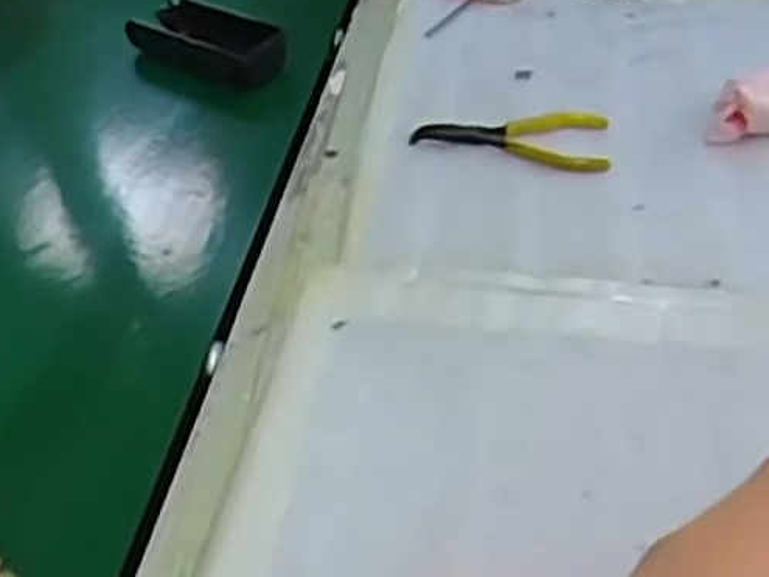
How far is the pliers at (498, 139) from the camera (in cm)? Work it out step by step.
Opposite edges: (417, 128), (607, 128)
Physical size across the line of sight: about 11.4 cm
Apparent size = 607 - 417 = 190 px
Focal length: about 1070 px
Depth = focal length * physical size / apparent size = 1070 * 11.4 / 190 = 64.2 cm
